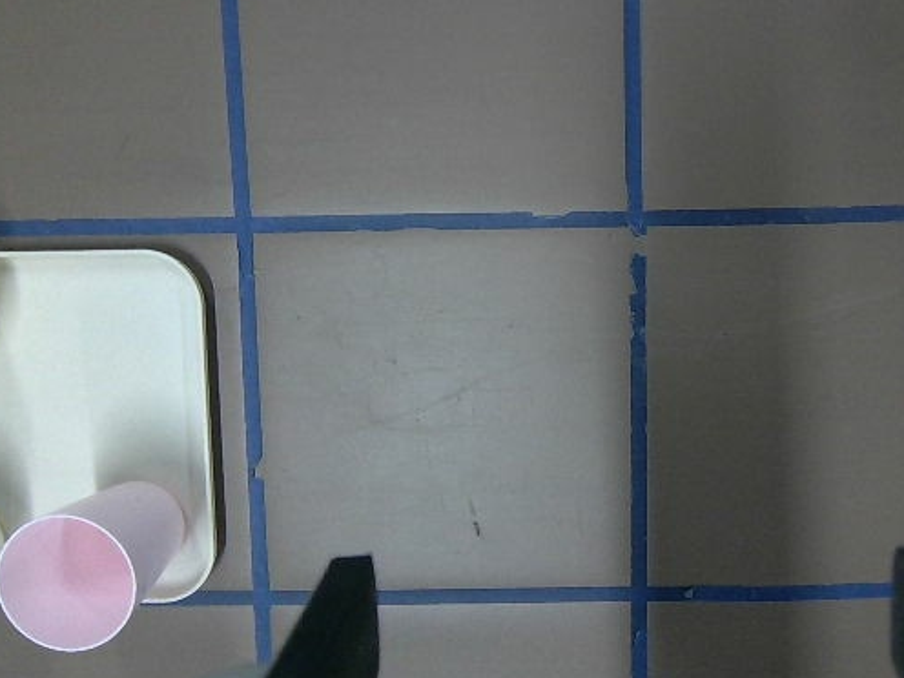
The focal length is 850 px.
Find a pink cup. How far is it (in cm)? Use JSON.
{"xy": [75, 571], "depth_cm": 46.9}
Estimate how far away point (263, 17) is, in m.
0.503
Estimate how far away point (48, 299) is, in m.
0.520
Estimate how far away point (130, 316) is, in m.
0.520
